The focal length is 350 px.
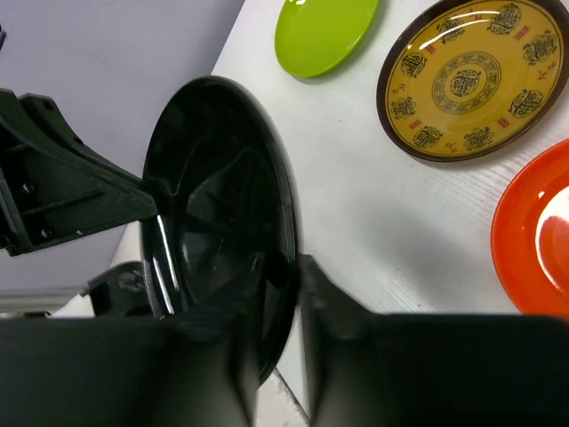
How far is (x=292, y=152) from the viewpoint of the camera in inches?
17.04

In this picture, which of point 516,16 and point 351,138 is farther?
point 351,138

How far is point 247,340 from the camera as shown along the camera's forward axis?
0.078m

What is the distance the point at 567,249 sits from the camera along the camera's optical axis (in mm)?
236

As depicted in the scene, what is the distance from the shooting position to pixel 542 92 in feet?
0.833

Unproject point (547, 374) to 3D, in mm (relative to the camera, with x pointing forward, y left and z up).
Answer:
(30, -23, -14)

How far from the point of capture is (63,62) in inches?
19.43

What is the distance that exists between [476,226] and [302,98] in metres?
0.251

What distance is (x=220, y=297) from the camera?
0.095 metres

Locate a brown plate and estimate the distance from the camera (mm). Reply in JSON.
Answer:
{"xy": [471, 77], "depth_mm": 293}

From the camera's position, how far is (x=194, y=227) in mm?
214

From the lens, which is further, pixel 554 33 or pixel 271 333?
pixel 554 33

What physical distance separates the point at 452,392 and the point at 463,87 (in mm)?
326

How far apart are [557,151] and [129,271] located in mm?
431

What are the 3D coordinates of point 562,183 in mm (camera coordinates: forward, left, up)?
(241, -196, 20)

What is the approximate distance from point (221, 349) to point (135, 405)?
0.019 meters

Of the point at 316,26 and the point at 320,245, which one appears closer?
the point at 320,245

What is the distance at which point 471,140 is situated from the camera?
0.286 m
